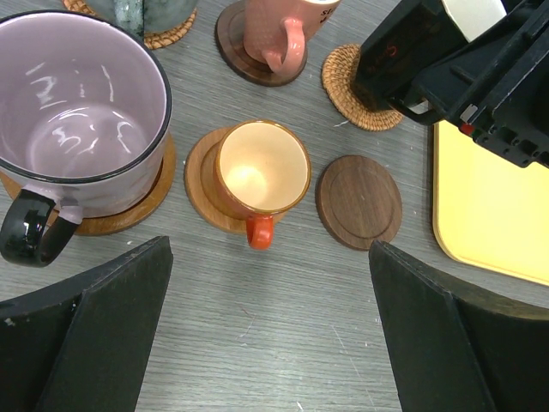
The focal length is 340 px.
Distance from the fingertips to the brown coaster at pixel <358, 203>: 17.4 cm.
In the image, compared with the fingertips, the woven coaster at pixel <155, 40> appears higher.
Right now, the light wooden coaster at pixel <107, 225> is 13.0 cm from the gripper tips.
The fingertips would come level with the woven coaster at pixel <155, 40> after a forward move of 19.4 cm.
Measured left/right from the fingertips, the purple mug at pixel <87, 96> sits 11.6 cm left.
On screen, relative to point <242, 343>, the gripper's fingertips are higher.
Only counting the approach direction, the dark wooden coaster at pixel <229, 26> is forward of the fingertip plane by 23.3 cm.
